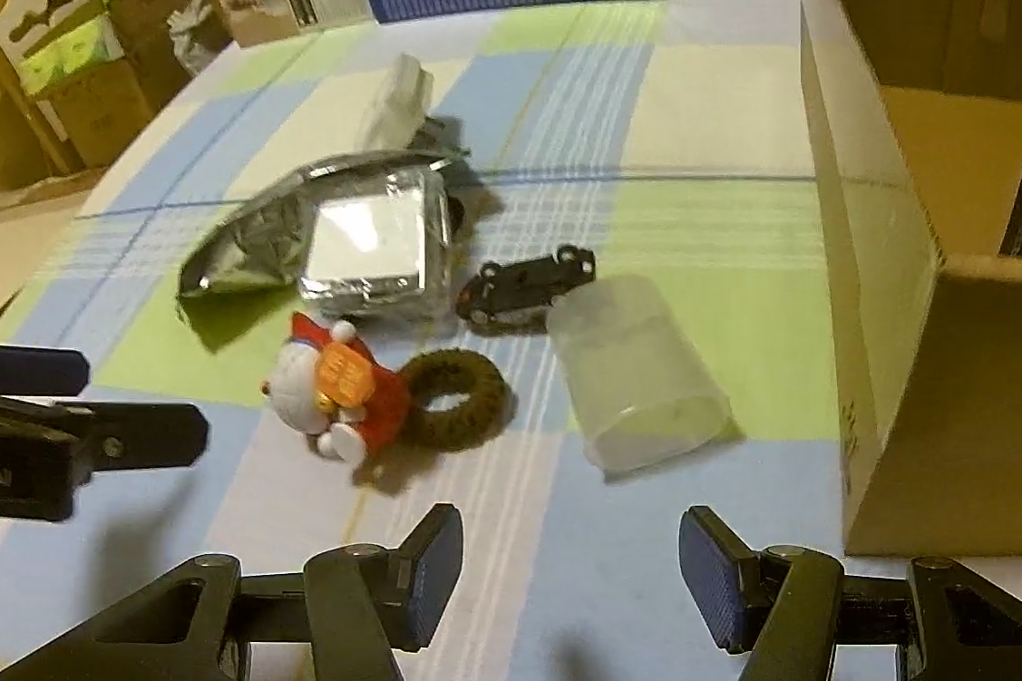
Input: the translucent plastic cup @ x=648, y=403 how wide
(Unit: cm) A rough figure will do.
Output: Approximately 5 centimeters.
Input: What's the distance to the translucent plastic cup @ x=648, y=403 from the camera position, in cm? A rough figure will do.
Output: Approximately 24 centimeters.
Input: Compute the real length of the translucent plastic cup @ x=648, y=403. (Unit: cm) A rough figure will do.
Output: Approximately 8 centimeters.
